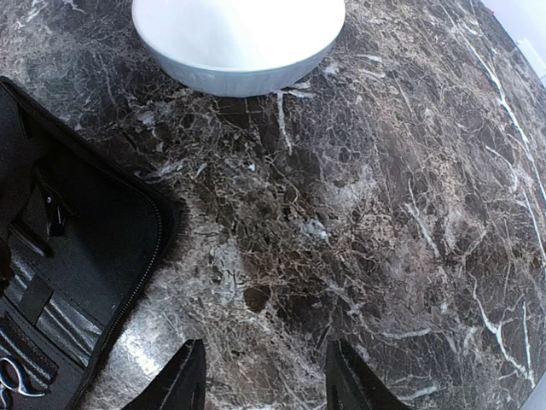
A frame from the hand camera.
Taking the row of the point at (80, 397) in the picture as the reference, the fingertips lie above it.
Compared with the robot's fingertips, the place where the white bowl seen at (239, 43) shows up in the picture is higher.
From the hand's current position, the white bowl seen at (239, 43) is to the left.
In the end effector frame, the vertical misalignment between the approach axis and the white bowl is 103 millimetres up.
